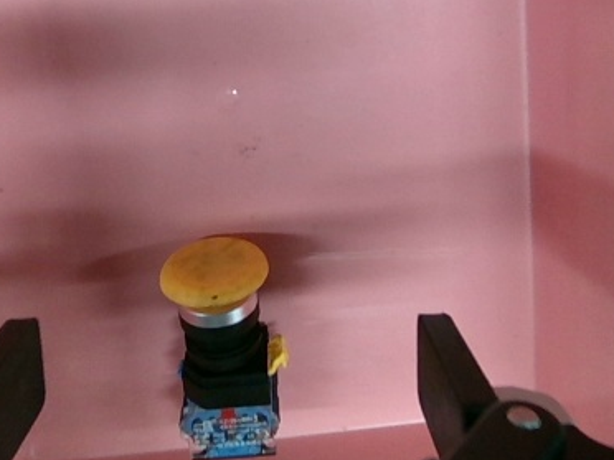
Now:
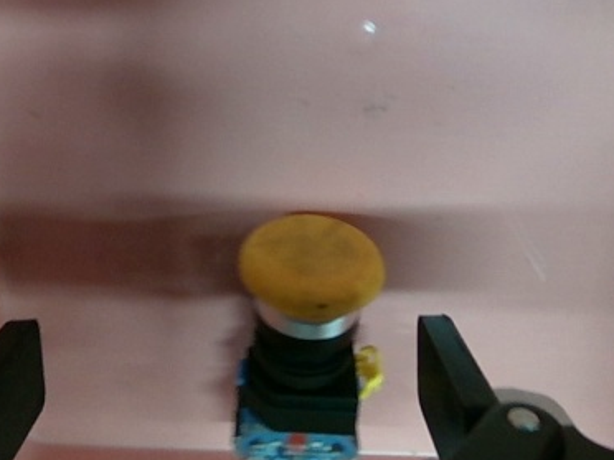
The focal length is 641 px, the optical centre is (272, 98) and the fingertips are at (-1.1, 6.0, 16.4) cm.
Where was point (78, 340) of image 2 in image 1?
[56, 366]
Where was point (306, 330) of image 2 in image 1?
[214, 321]
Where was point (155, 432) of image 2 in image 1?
[131, 440]
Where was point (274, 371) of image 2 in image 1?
[200, 360]
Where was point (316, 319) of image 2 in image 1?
[216, 309]
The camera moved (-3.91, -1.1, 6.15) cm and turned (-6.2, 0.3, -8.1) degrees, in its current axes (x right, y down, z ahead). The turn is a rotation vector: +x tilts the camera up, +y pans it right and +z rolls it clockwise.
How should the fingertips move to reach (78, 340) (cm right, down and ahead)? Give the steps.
Same point in image 1: (56, 366)
Lens distortion: small
Corrected for the turn = (56, 366) rotated by (6.2, -0.3, 8.1) degrees = (30, 257)
Shift in y = 257 − 340 = -83 px
Pixels from centre = 257 − 98 = 159 px
Depth = (focal length × move down − pixels from centre × move ahead) / shift = (641 × (-1.1) − 159 × 6.15) / (-83) = (-705.1 − 977.85) / (-83) = -1682.95 / (-83) = 20.3 cm
Right of the camera = (x − centre x) × depth / focal length = (78 − 272) × 20.3 / 641 = -6.1 cm
Down from the camera = (y − centre y) × depth / focal length = (340 − 98) × 20.3 / 641 = 7.7 cm
From the fingertips = (right, down, depth) − fingertips = (-6.1, 7.7, 20.3) − (-1.1, 6.0, 16.4) = (-5.0, 1.7, 3.9) cm
Would the fingertips close on that exact spot? no
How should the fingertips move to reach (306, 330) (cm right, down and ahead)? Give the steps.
Same point in image 1: (214, 321)
Lens distortion: small
Corrected for the turn = (214, 321) rotated by (6.2, -0.3, 8.1) degrees = (187, 236)
Shift in x = 187 − 306 = -119 px
Pixels from centre = 187 − 272 = -85 px
Depth = (focal length × move right − pixels from centre × move ahead) / shift = (641 × (-3.91) − (-85) × 6.15) / (-119) = (-2506.31 − (-522.75)) / (-119) = -1983.56 / (-119) = 16.7 cm
Right of the camera = (x − centre x) × depth / focal length = (306 − 272) × 16.7 / 641 = 0.9 cm
Down from the camera = (y − centre y) × depth / focal length = (330 − 98) × 16.7 / 641 = 6.0 cm
From the fingertips = (right, down, depth) − fingertips = (0.9, 6.0, 16.7) − (-1.1, 6.0, 16.4) = (2.0, 0.0, 0.3) cm
Would the fingertips close on that exact spot? yes
